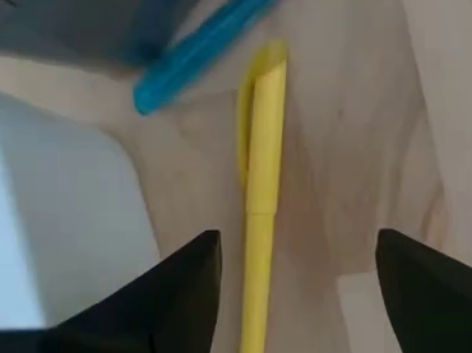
Input: Is the blue marker at pixel (223, 29) within the 2 inches mark from the gripper's fingertips when measured in a straight line?
[1] Yes
[2] No
Output: 2
Input: In the frame, is the yellow marker at pixel (260, 201) right or left of the jaws?
[1] right
[2] left
Output: 2
Input: Would the fingertips overshoot the yellow marker at pixel (260, 201) if the gripper advanced 2.3 inches?
[1] Yes
[2] No
Output: 1
